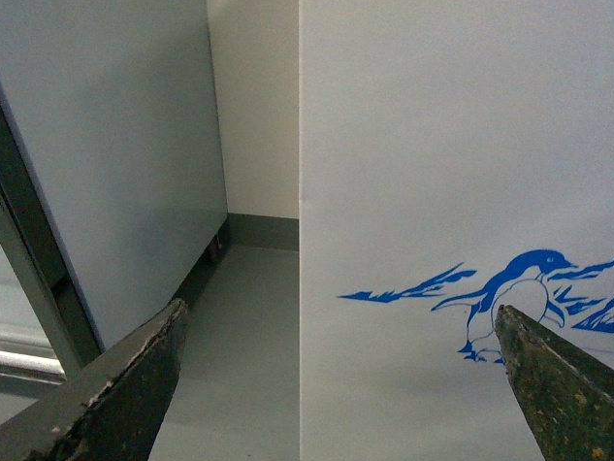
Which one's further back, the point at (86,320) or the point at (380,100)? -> point at (86,320)
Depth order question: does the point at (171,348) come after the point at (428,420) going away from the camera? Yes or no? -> no
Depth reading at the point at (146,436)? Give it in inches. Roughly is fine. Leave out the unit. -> 3
